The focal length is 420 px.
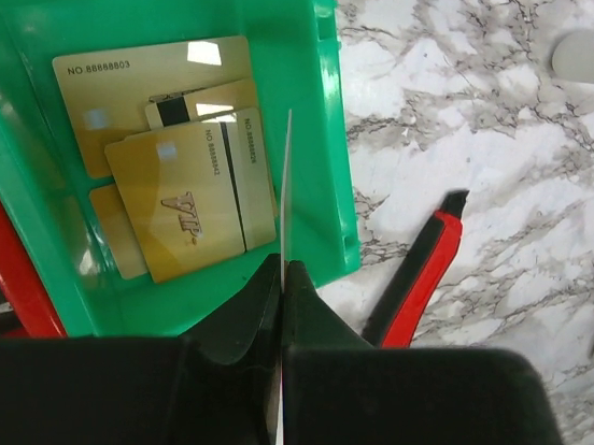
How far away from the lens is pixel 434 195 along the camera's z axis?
1.012 ft

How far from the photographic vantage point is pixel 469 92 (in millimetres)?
286

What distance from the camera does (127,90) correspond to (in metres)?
0.186

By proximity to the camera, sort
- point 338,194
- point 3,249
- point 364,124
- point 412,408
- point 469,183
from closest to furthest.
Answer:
1. point 412,408
2. point 3,249
3. point 338,194
4. point 364,124
5. point 469,183

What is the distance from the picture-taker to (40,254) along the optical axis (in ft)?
0.440

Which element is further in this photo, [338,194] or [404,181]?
[404,181]

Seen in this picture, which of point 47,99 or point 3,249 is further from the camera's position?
point 47,99

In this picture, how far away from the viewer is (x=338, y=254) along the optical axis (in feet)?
0.634

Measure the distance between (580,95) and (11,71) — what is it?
0.383 m

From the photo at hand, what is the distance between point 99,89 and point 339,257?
0.129m

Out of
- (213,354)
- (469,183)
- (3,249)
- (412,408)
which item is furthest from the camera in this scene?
(469,183)

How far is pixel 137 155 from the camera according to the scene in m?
0.194

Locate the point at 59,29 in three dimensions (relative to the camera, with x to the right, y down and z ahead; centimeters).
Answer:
(-9.9, -8.0, 17.3)

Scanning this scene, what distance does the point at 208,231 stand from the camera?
9.12 inches

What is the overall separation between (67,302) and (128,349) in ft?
0.425

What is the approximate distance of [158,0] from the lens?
0.607ft

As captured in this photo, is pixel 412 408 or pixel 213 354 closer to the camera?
pixel 412 408

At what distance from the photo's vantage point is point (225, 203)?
22.8 cm

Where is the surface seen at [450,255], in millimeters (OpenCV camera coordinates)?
(115, 25, 314)

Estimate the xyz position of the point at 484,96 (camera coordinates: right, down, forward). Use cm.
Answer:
(13.2, -8.9, 29.3)

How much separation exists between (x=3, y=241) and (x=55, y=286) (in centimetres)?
2.1

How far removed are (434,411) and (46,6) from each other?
20.4 cm

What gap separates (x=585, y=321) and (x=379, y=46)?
435 millimetres
